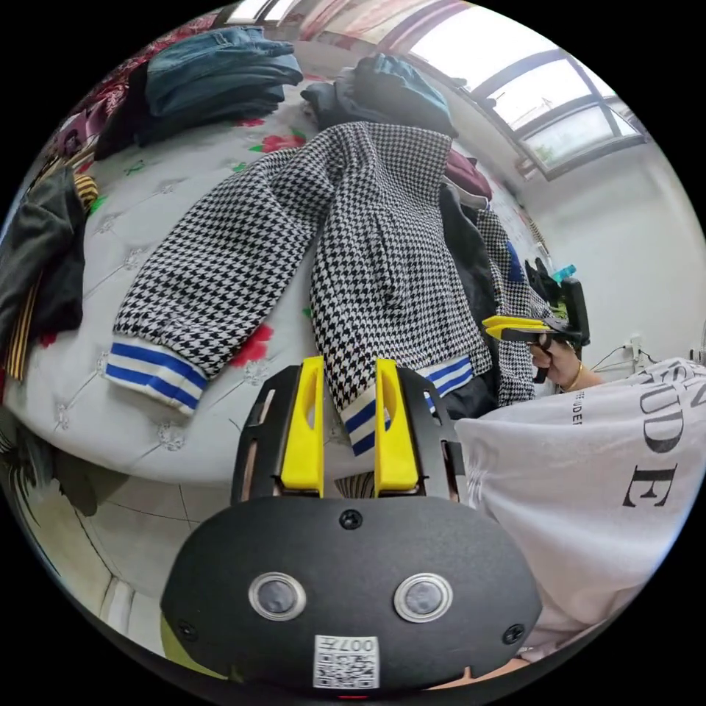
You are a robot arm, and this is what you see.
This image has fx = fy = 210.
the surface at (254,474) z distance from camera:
60mm
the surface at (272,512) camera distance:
45mm
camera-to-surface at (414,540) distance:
40mm
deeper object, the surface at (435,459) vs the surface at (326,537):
the surface at (435,459)
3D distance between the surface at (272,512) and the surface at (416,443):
55mm
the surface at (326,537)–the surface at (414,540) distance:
23mm
